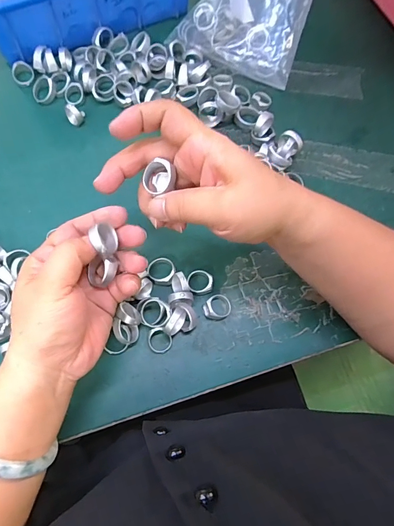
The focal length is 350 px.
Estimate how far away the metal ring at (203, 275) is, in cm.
31.4
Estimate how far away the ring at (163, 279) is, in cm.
31.8
